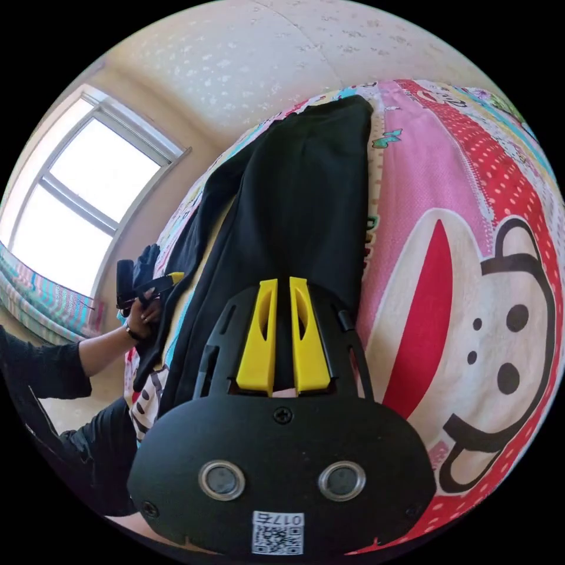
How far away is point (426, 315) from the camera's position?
0.285 ft

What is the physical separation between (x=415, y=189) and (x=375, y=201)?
0.165 feet

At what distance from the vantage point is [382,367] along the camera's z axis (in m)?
0.094

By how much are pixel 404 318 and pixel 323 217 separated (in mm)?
123

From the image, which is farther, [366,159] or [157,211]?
[157,211]

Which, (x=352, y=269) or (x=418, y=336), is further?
(x=352, y=269)

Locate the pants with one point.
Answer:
(300,206)

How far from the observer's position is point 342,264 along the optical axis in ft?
0.439

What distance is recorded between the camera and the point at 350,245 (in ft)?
0.444

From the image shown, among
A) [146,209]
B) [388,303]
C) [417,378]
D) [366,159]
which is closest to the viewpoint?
[417,378]

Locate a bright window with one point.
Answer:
[76, 200]

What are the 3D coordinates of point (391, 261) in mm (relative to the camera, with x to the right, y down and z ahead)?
(89, -21, 117)

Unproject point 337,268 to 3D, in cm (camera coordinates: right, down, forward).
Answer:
(4.7, -1.7, 13.5)

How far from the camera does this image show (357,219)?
14.0 cm

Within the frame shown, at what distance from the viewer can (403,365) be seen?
0.280 feet

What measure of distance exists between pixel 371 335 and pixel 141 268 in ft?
2.597

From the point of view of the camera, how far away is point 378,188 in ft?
0.487

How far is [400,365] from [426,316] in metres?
0.038

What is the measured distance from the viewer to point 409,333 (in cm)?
9.1
